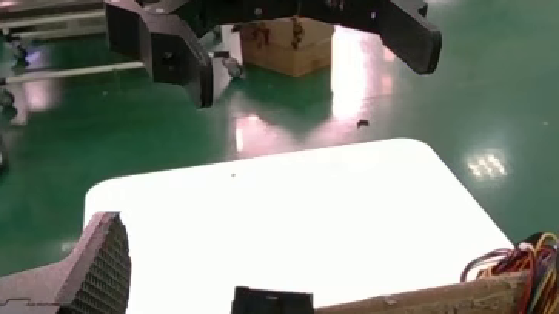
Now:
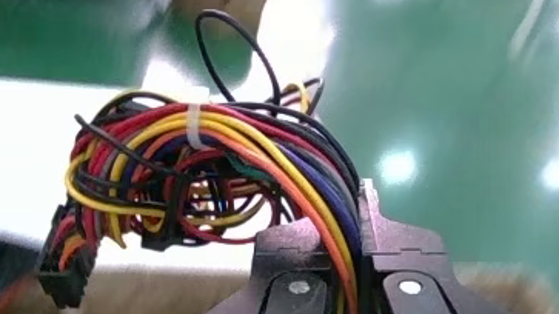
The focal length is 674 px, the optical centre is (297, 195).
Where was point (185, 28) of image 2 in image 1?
[261, 82]
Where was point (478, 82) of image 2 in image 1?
[556, 61]
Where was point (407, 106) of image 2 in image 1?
[492, 102]
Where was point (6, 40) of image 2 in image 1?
[109, 129]
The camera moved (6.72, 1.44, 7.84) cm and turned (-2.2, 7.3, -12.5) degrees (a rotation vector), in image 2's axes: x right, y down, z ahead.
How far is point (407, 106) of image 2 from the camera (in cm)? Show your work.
Match in image 1: (492, 102)
Lens distortion: small
Corrected for the turn = (492, 102) rotated by (2.2, -7.3, 12.5) degrees = (421, 113)
Parallax in x = 421 − 407 = 14 px
Pixels from centre = 421 − 297 = 124 px
Depth = (focal length × move right − pixels from centre × move ahead) / parallax = (674 × 6.72 − 124 × 7.84) / 14 = (4529.28 − 972.16) / 14 = 3557.12 / 14 = 254.1 cm
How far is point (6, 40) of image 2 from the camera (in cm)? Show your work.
Match in image 1: (109, 129)
Lens distortion: small
Corrected for the turn = (109, 129) rotated by (2.2, -7.3, 12.5) degrees = (35, 49)
Parallax in x = 35 − 6 = 29 px
Pixels from centre = 35 − 297 = -262 px
Depth = (focal length × move right − pixels from centre × move ahead) / parallax = (674 × 6.72 − (-262) × 7.84) / 29 = (4529.28 − (-2054.08)) / 29 = 6583.36 / 29 = 227.0 cm
